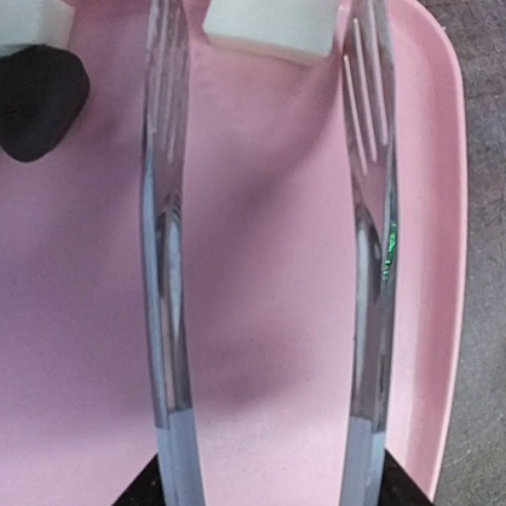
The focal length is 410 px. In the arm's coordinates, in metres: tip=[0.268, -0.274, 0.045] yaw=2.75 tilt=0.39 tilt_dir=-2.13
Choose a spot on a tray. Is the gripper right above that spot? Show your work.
Tray: pixel (9, 358)
Spot straight below the gripper: (265, 411)
Gap right in the picture ≈ -0.090 m
Gap up in the picture ≈ 0.015 m
Picture right, in the arm's axes = (cos(yaw), sin(yaw)) = (cos(2.75), sin(2.75)) = (-0.924, 0.382)
Picture up, in the arm's axes = (-sin(yaw), cos(yaw)) = (-0.382, -0.924)
Move = gap right × picture right + gap up × picture up = -0.090 × (-0.924, 0.382) + 0.015 × (-0.382, -0.924) = (0.077, -0.048) m
Goal = tip + move = (0.268, -0.274) + (0.077, -0.048) = (0.345, -0.322) m
Distance to move = √(0.077² + (-0.048)²) = 0.091 m
Lined up (within 0.02 m)? 0.091 ≥ 0.02, so no
